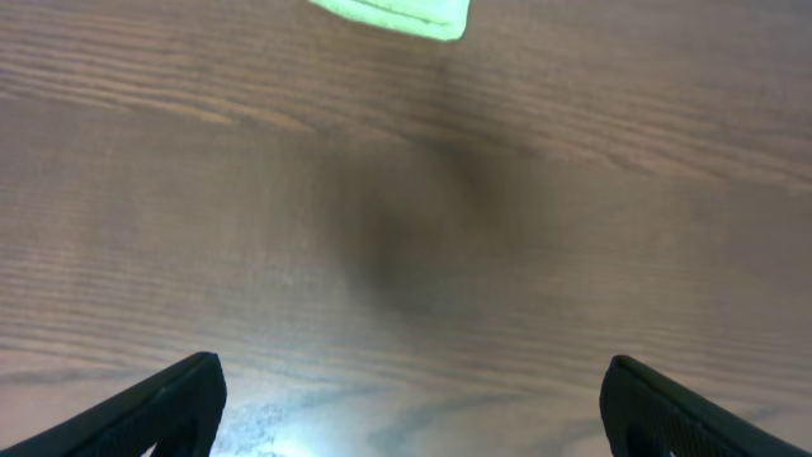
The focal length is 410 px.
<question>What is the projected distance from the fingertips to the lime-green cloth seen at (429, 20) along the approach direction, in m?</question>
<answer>Along where the gripper points, the separation between its tips and the lime-green cloth seen at (429, 20) is 0.317 m.</answer>
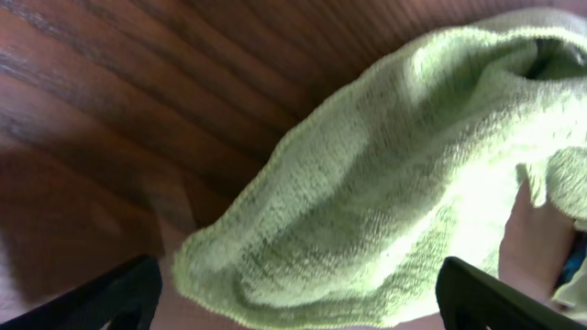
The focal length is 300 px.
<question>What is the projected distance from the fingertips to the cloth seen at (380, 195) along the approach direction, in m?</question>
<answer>Along where the gripper points, the separation between its tips and the cloth seen at (380, 195) is 0.040 m.</answer>
